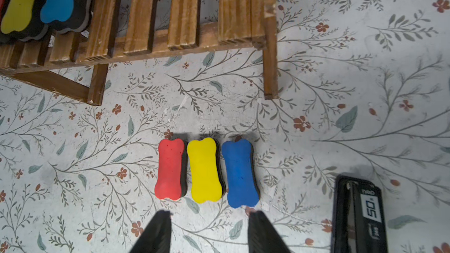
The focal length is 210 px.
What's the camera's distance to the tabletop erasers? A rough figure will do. 26 centimetres
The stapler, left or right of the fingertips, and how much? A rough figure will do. 13 centimetres to the right
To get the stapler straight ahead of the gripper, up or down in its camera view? down
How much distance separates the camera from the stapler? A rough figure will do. 18 centimetres
